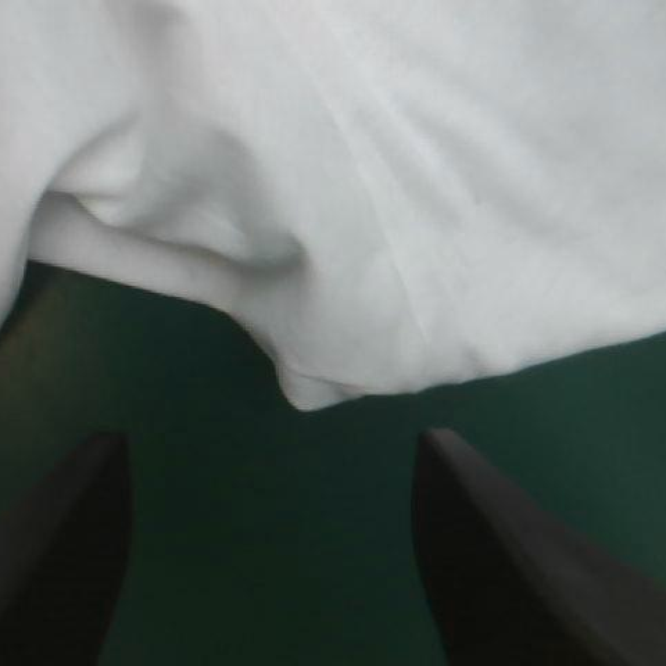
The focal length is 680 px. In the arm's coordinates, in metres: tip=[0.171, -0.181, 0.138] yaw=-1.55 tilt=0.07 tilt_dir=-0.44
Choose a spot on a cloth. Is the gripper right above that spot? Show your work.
Cloth: pixel (425, 193)
Going straight down, the gripper lands at: (268, 357)
Error right in the picture: about 0.039 m
Error up in the picture: about 0.040 m
Picture right, in the arm's axes = (cos(yaw), sin(yaw)) = (cos(-1.55), sin(-1.55)) = (0.021, -1.000)
Picture up, in the arm's axes = (-sin(yaw), cos(yaw)) = (1.000, 0.021)
Move = error right * picture right + error up * picture up = 0.039 * (0.021, -1.000) + 0.040 * (1.000, 0.021) = (0.041, -0.038) m
Target = tip + move = (0.171, -0.181) + (0.041, -0.038) = (0.212, -0.219) m
Distance to move = sqrt(0.041^2 + (-0.038)^2) = 0.056 m
Lined up (within 0.02 m)? 0.056 >= 0.02, so no
